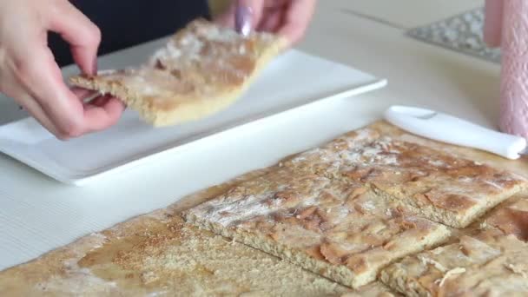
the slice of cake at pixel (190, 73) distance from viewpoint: 79.8cm
